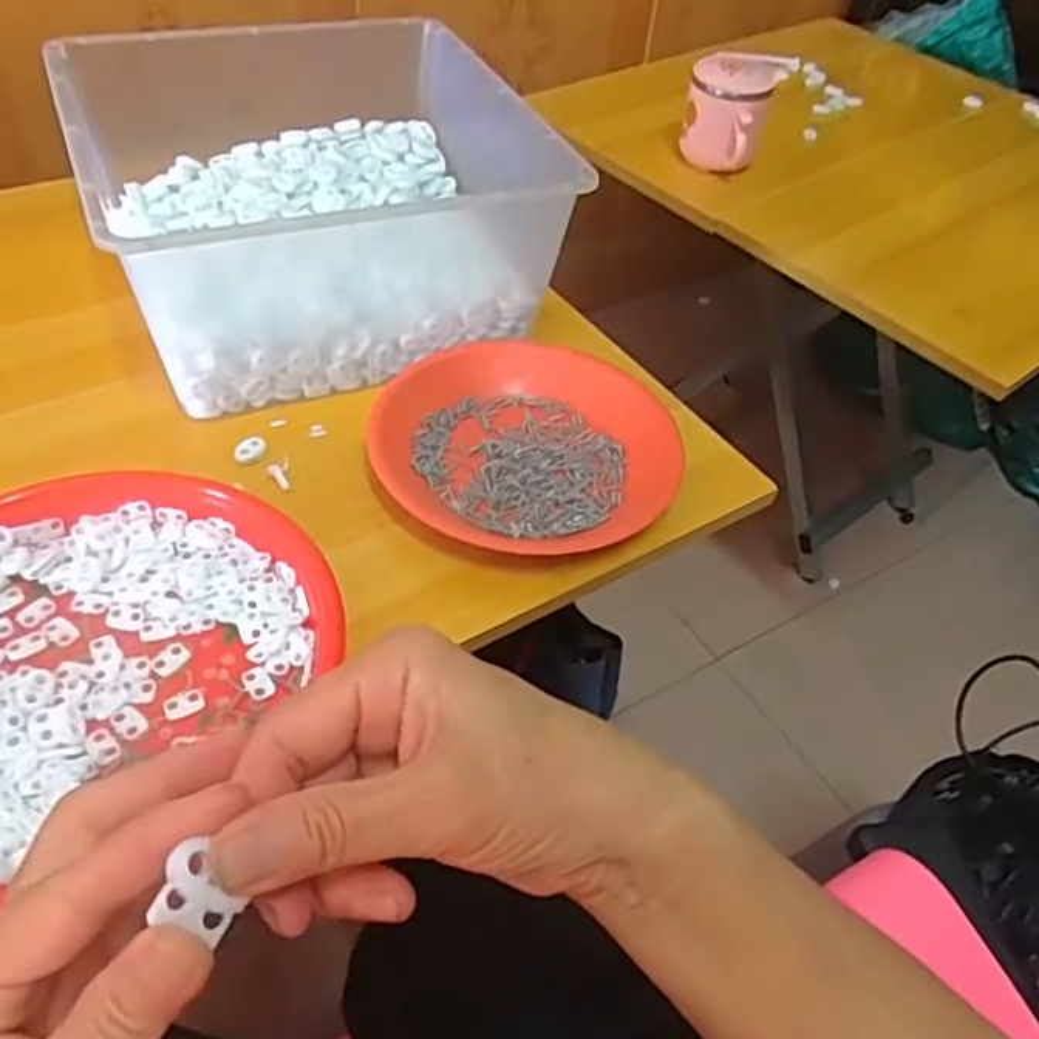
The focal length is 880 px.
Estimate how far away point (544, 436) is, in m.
0.554
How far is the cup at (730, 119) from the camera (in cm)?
86.2
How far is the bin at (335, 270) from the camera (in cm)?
63.0
